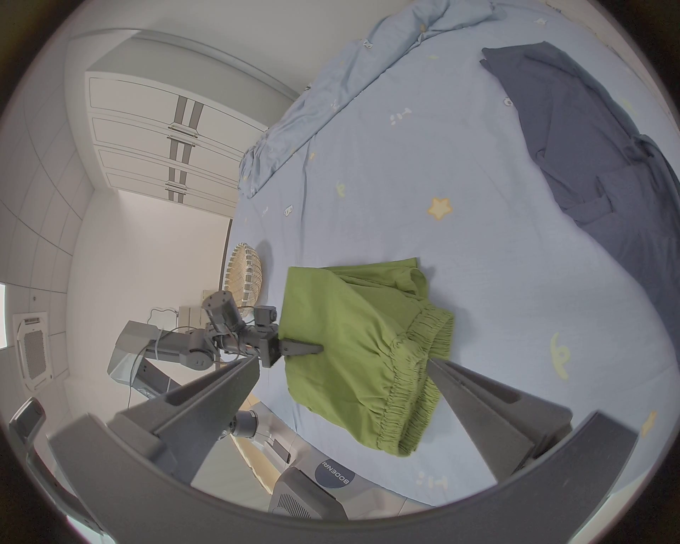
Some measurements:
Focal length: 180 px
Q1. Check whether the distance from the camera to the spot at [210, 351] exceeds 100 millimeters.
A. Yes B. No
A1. A

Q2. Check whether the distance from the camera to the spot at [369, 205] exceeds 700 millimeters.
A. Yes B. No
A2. B

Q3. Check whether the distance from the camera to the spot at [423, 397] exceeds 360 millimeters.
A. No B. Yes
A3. A

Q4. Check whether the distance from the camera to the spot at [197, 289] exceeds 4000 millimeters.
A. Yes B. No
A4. B

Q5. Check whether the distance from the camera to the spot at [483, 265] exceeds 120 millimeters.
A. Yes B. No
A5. A

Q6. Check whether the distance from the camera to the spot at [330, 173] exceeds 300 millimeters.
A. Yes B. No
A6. A

